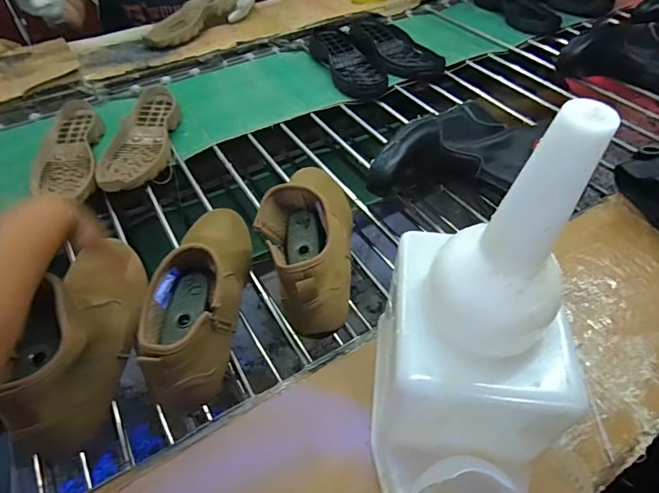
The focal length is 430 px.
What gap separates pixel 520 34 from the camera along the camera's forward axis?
1090mm

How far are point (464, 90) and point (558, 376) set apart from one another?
81.5cm

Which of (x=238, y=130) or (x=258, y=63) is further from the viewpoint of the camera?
(x=258, y=63)

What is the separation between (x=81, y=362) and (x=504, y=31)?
3.868 ft

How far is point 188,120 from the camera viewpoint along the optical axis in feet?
2.85

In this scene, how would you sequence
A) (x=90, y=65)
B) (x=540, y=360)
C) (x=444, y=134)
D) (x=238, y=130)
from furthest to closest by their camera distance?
(x=90, y=65), (x=238, y=130), (x=444, y=134), (x=540, y=360)

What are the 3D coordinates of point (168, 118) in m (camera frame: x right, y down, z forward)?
(-0.308, -0.245, 0.824)

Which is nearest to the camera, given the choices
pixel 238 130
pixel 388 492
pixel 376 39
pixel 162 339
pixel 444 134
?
pixel 388 492

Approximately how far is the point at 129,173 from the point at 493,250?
2.217ft

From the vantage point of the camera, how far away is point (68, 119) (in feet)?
2.77

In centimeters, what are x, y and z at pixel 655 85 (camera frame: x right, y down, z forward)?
(67.5, -33.3, 89.0)

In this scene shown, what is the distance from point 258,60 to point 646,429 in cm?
98.4

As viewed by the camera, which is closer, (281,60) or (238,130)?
(238,130)

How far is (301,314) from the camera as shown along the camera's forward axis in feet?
1.57

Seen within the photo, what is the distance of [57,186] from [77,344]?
44.0cm

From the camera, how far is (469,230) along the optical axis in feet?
0.99

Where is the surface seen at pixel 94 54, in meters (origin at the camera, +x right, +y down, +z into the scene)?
(-0.536, -0.438, 0.981)

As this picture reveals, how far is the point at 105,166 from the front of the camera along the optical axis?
0.76 m

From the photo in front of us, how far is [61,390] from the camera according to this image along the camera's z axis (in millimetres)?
402

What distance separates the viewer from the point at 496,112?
901 mm

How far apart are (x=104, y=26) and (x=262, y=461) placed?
4.315 ft

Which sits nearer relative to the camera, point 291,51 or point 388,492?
point 388,492

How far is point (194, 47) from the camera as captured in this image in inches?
39.97
